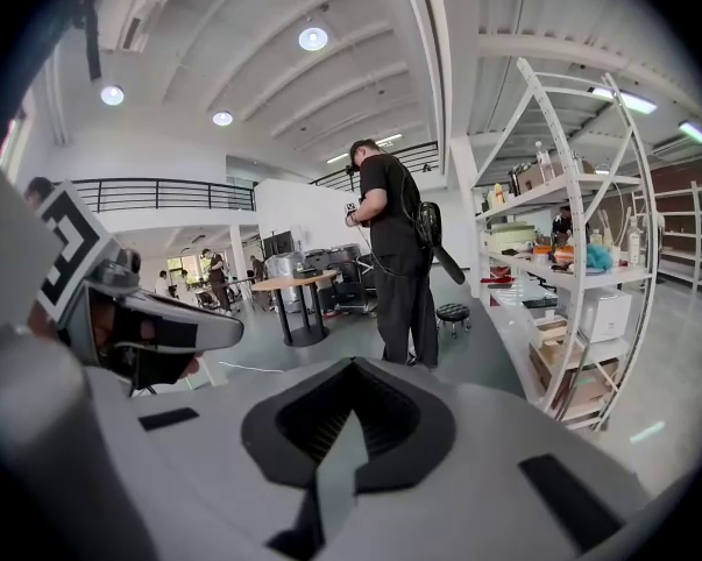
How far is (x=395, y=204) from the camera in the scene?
94.5 cm

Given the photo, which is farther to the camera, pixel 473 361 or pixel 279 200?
pixel 279 200

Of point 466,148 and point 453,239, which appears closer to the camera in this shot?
point 466,148

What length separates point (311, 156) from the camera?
23.080 feet

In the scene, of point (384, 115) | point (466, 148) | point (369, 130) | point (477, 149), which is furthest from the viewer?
point (369, 130)

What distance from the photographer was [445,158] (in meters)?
2.804

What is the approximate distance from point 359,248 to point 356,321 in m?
1.668

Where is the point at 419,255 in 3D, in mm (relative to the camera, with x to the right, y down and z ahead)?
(399, -144, 980)

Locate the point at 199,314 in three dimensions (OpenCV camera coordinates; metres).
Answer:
(-0.118, 0.028, 0.112)

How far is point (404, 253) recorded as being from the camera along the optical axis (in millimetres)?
971

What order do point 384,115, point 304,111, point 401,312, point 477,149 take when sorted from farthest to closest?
point 384,115 → point 304,111 → point 477,149 → point 401,312

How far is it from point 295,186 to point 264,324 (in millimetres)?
3562

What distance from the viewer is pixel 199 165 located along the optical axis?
11.694ft

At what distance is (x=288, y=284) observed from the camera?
1.589 metres

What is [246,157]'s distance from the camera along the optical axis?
4715 millimetres

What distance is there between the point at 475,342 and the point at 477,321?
411mm

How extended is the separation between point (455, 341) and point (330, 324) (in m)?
1.550

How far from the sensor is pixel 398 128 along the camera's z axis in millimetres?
5427

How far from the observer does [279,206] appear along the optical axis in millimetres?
4590

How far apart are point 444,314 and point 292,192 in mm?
4558

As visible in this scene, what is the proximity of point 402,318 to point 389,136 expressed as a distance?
25.151 ft

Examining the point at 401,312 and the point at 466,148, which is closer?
the point at 401,312

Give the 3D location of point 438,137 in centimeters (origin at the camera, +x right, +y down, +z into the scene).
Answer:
(146.4, -236.8, 226.1)
